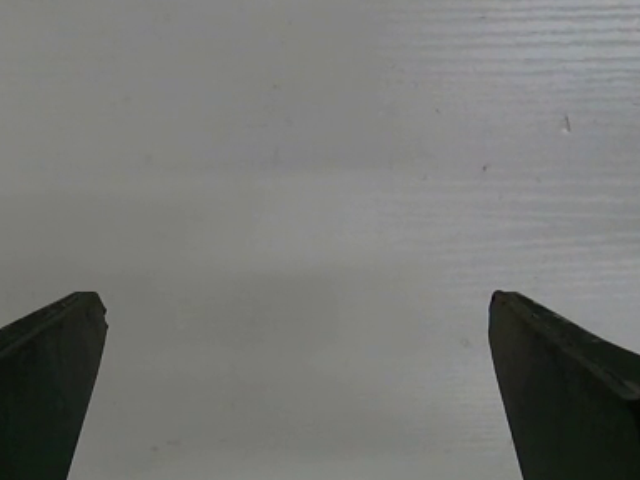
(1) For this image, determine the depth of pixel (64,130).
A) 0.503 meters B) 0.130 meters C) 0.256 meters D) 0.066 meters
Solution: C
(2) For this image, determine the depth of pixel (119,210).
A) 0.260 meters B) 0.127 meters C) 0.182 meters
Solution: A
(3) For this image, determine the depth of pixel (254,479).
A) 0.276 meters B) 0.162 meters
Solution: A
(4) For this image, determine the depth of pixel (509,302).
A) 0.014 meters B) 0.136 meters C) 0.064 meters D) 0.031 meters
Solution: B
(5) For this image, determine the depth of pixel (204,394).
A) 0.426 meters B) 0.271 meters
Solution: B
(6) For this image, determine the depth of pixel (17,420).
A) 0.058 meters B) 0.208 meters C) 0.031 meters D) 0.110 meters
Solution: D
